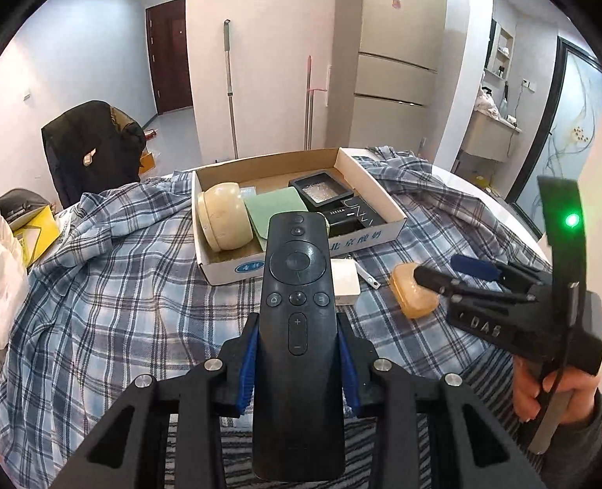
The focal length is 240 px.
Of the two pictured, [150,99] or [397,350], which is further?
[150,99]

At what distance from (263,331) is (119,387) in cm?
18.9

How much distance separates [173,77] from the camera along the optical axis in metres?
2.843

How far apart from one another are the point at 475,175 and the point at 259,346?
2990 mm

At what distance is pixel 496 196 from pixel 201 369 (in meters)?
2.973

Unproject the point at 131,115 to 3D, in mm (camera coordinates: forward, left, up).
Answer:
(2309, 2285, 1800)

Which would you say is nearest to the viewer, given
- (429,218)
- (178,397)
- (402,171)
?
(178,397)

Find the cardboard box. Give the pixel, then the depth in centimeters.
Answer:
(229, 271), 22.7 centimeters

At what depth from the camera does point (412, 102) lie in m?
1.132

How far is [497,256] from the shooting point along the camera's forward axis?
0.277 meters

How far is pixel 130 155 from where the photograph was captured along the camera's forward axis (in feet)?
3.513

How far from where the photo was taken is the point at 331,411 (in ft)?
0.256

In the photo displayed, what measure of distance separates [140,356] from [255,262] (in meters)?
0.152

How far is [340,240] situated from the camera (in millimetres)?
252

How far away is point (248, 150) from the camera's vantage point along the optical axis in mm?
1675

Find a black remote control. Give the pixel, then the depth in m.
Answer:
[298,306], 0.109 m

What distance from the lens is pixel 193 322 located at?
209 mm

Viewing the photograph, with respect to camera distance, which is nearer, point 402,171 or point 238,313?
point 238,313

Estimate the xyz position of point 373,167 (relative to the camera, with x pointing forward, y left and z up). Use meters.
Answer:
(0.398, -0.128, 0.138)
